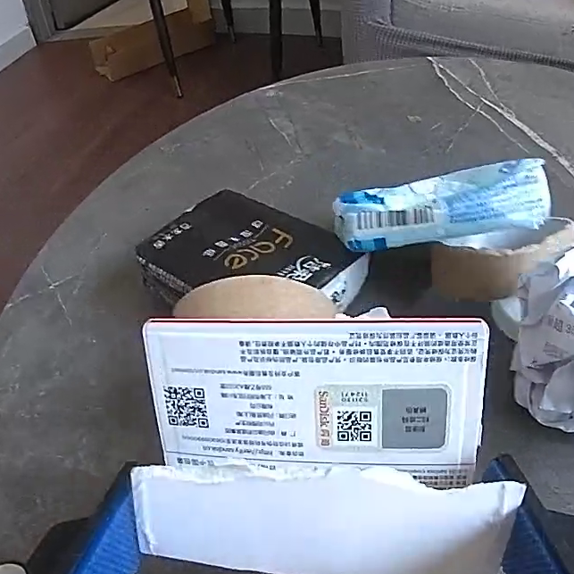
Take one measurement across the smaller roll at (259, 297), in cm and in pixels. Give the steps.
Physical size ≈ 4.6 cm
Opposite edges: (183, 297), (328, 297)
Size in the image = 328 - 183 = 145 px
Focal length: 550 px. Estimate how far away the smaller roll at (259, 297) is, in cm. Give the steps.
Distance = focal length · physical size / size in the image = 550 · 4.6 / 145 = 17.4 cm
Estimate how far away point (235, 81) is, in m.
1.448
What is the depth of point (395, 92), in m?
0.315
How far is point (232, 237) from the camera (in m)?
0.202
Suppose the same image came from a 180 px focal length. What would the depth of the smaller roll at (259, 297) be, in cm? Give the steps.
Distance = focal length · physical size / size in the image = 180 · 4.6 / 145 = 5.7 cm
